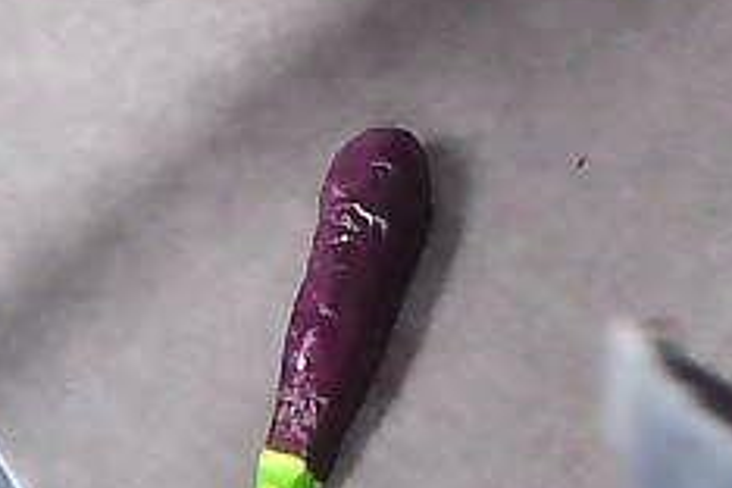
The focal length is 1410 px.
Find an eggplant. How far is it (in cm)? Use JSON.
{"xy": [373, 226], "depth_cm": 55.1}
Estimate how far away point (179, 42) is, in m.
0.721
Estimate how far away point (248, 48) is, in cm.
69.6
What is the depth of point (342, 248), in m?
0.550
